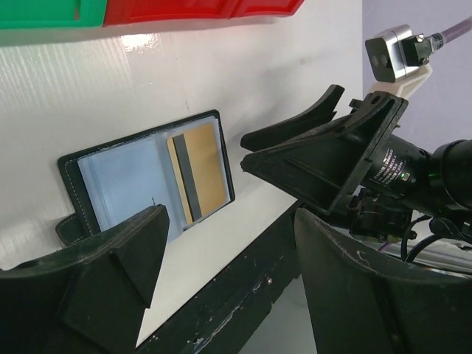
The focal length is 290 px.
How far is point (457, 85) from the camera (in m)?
0.571
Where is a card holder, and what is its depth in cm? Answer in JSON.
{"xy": [172, 165], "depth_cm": 25.7}
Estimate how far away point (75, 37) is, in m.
0.192
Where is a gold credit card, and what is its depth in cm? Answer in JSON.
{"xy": [194, 150], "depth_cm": 27.4}
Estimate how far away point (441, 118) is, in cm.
61.4
